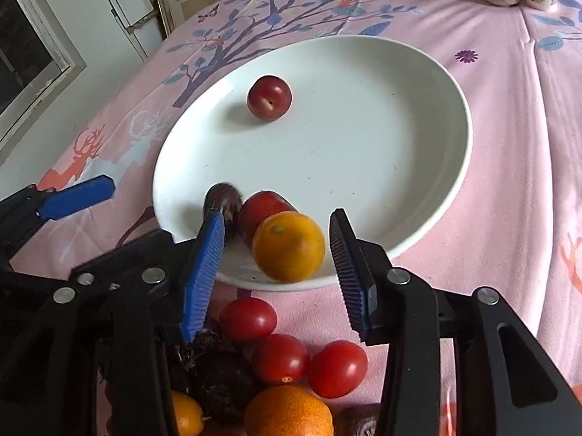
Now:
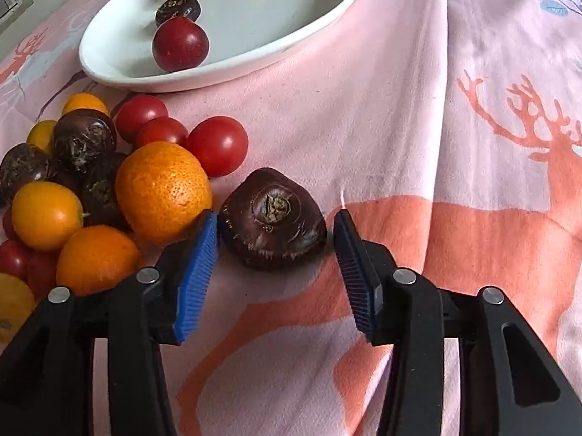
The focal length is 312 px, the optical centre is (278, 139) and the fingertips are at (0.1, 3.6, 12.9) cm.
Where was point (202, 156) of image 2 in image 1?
[325, 387]
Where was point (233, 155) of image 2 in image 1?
[355, 379]
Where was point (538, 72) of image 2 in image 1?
out of view
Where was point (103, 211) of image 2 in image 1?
[225, 414]
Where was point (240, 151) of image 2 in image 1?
[361, 373]
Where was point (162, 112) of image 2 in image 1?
[272, 319]
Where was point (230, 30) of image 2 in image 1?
[328, 187]
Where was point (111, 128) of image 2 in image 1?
[218, 331]
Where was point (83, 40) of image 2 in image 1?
[156, 179]
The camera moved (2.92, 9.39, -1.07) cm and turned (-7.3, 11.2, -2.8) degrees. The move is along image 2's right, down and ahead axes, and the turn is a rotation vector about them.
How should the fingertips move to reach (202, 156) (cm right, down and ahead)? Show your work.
In image 1: (325, 387)
Lens distortion: too large to triangulate
Depth by eye ≈ 14.3 cm
Right of the camera = (x − centre x) × depth / focal length = (202 − 278) × 14.3 / 312 = -3.5 cm
Down from the camera = (y − centre y) × depth / focal length = (156 − 139) × 14.3 / 312 = 0.8 cm
Offset = (right, down, depth) − fingertips = (-3.5, 0.8, 14.3) − (0.1, 3.6, 12.9) = (-3.6, -2.8, 1.4) cm
Between the fingers? no
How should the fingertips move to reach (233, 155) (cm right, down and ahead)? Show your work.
In image 1: (355, 379)
Lens distortion: too large to triangulate
Depth by eye ≈ 14.6 cm
Right of the camera = (x − centre x) × depth / focal length = (233 − 278) × 14.6 / 312 = -2.1 cm
Down from the camera = (y − centre y) × depth / focal length = (155 − 139) × 14.6 / 312 = 0.7 cm
Offset = (right, down, depth) − fingertips = (-2.1, 0.7, 14.6) − (0.1, 3.6, 12.9) = (-2.2, -2.9, 1.7) cm
Between the fingers? no
